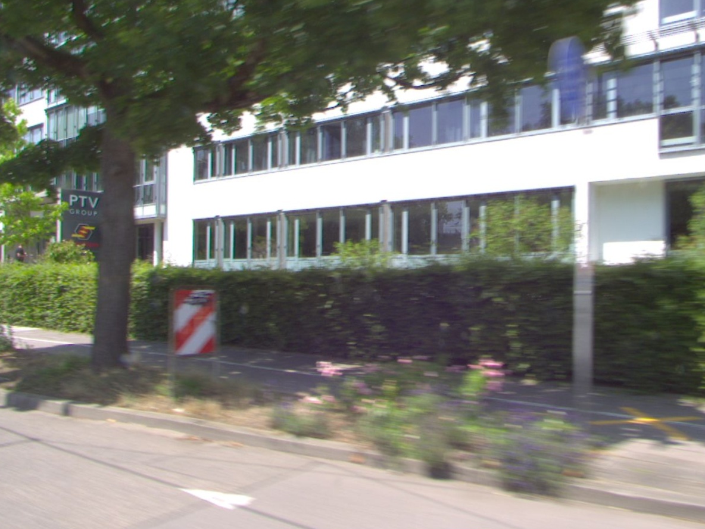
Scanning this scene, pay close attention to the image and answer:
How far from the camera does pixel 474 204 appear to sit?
21.5m

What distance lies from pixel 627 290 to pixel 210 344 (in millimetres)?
5342

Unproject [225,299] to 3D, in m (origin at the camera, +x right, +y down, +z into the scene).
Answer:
(-2.63, 0.72, 12.71)

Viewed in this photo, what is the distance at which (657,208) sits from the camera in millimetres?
14913

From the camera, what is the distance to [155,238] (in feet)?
96.7

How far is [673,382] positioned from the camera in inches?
285

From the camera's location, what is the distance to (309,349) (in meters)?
11.4

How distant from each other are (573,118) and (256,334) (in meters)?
8.85

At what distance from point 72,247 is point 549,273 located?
2406 cm

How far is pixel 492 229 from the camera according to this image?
1532cm

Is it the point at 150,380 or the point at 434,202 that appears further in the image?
the point at 434,202

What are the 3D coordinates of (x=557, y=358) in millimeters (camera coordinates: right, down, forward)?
(2874, 1272, 7890)

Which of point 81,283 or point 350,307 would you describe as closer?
point 350,307

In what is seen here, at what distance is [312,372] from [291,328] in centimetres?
210

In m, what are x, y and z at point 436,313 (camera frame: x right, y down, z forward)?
(1.36, 0.75, 9.23)

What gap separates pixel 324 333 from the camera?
1082cm

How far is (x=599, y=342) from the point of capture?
7.49m

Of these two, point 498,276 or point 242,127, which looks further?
point 498,276

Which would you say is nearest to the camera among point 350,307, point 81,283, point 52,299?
point 350,307

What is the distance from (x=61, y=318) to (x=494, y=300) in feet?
44.7

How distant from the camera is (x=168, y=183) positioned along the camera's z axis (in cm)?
2859

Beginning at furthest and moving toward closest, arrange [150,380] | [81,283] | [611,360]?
[81,283] > [150,380] > [611,360]

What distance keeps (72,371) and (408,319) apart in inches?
194
